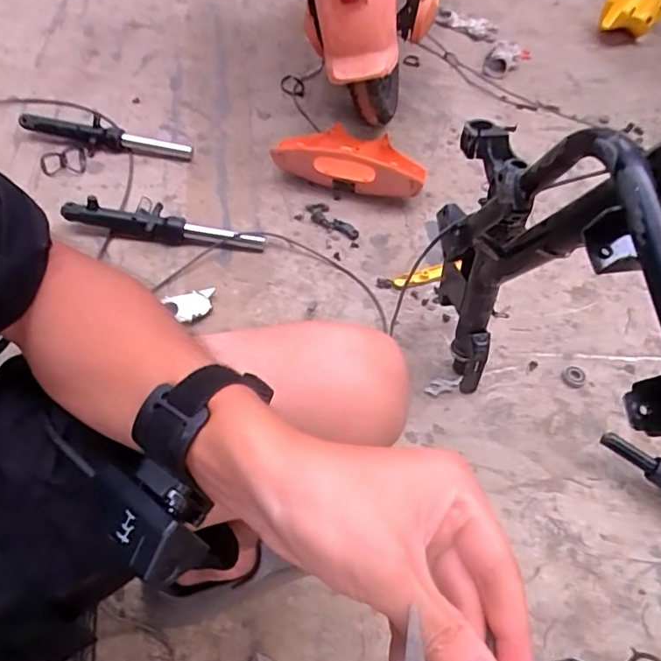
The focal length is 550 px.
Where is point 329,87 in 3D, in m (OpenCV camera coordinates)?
(-0.002, -0.564, 1.245)

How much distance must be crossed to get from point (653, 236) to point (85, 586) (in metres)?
0.406

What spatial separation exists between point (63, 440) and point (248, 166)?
87.1 cm

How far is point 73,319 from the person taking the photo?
31.6cm

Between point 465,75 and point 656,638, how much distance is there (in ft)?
4.361

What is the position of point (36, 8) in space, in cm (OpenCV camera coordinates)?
(-78.2, -85.8, 141.7)

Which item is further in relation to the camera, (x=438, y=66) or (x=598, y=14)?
(x=598, y=14)

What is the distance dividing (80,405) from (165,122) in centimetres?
102.9

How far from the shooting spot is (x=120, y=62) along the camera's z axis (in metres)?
1.301

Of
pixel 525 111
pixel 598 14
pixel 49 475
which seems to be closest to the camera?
pixel 49 475

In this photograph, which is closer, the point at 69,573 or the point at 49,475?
the point at 49,475

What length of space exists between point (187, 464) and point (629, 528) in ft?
2.268

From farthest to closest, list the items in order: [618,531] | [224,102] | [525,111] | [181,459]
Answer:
[525,111]
[224,102]
[618,531]
[181,459]

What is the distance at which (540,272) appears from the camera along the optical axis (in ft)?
3.257

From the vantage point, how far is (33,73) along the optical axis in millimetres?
1235

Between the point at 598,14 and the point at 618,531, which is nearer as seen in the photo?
the point at 618,531

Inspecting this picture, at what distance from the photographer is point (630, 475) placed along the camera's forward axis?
2.538 feet

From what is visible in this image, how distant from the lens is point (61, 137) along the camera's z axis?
1081 mm

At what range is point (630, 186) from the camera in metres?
0.284

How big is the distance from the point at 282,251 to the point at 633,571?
704 millimetres

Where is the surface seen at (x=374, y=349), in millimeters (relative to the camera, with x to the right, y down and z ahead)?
(28, 12, 355)

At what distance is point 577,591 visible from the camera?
2.258 ft

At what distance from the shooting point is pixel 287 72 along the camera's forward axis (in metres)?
1.337
